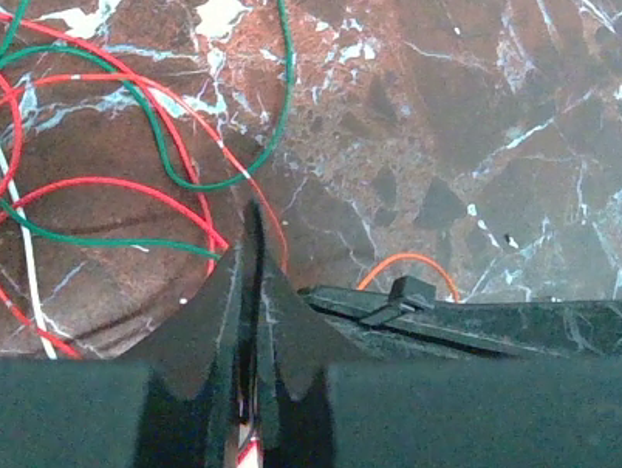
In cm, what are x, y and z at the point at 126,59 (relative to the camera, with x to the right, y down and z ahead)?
(-6.0, -5.7, 18.9)

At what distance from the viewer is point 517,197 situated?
304mm

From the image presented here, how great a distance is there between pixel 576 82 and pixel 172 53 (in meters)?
0.233

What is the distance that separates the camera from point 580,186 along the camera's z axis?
1.097 ft

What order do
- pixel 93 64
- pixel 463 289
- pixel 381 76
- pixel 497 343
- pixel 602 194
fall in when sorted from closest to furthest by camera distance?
pixel 497 343 → pixel 93 64 → pixel 381 76 → pixel 463 289 → pixel 602 194

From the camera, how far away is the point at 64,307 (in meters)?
0.179

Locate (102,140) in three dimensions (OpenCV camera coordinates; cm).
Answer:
(-6.6, -3.0, 18.5)

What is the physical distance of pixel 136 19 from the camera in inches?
7.52

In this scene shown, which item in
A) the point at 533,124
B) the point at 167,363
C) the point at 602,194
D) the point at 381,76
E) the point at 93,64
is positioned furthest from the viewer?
the point at 602,194

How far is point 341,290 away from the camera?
156mm

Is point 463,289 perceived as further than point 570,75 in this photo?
No

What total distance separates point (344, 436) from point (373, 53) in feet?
0.774

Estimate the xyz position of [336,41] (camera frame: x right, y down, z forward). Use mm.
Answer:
(10, -77, 240)

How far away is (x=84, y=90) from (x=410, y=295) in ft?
0.380

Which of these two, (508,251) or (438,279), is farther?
(508,251)

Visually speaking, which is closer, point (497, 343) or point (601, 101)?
point (497, 343)

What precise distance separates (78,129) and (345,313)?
0.328ft

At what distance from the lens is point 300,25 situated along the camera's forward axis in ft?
0.753

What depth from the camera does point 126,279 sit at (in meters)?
0.190

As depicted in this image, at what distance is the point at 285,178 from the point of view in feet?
0.740

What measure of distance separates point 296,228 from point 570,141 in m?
0.181

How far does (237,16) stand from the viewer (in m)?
0.213

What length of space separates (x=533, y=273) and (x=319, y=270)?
5.08 inches
